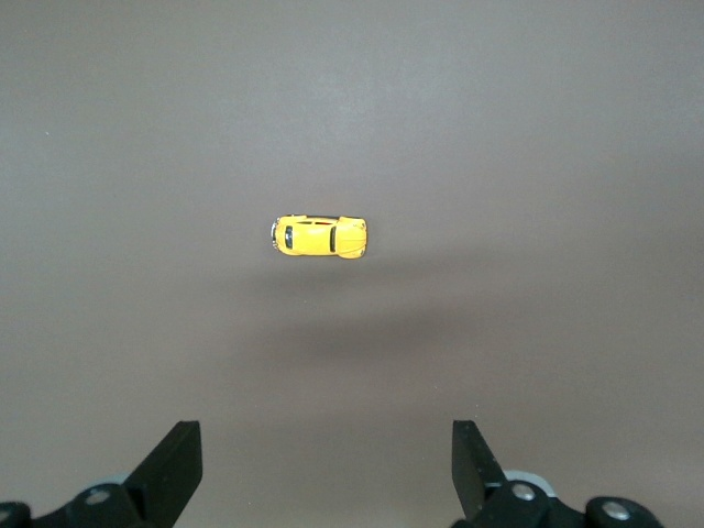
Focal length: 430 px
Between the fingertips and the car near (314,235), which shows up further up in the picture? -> The car near (314,235)
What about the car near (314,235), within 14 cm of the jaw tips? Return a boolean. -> False
